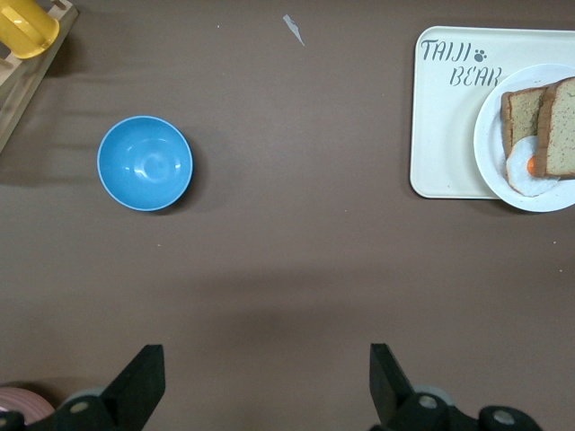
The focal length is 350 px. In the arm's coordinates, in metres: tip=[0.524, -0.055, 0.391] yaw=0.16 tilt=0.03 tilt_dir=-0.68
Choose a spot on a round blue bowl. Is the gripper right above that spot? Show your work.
Round blue bowl: at (145, 162)
Spot straight below the gripper: (279, 231)
Gap right in the image ≈ -0.204 m
Gap up in the image ≈ 0.113 m
Image right, in the arm's axes = (cos(yaw), sin(yaw)) = (cos(0.16), sin(0.16)) = (0.987, 0.159)
Image up, in the arm's axes = (-sin(yaw), cos(yaw)) = (-0.159, 0.987)
Move = gap right · image right + gap up · image up = -0.204 · (0.987, 0.159) + 0.113 · (-0.159, 0.987) = (-0.219, 0.079) m
Goal = tip + move = (0.524, -0.055) + (-0.219, 0.079) = (0.305, 0.024) m
Distance to move = √((-0.219)² + 0.079²) = 0.233 m
Lined up (within 0.02 m)? 0.233 ≥ 0.02, so no
